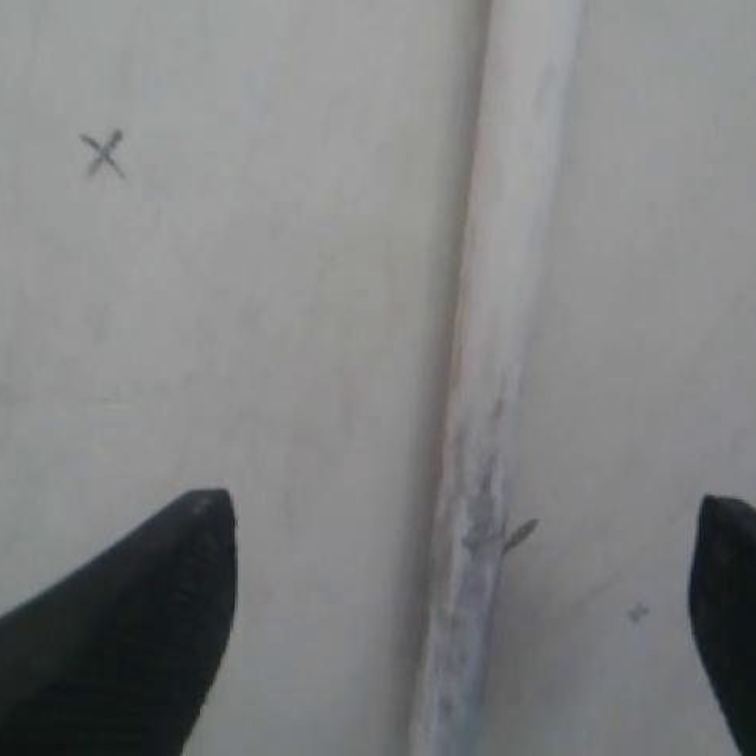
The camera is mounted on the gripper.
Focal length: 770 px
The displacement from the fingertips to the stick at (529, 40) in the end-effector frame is 0.9 centimetres to the right, 7.4 centimetres up and 3.4 centimetres forward.
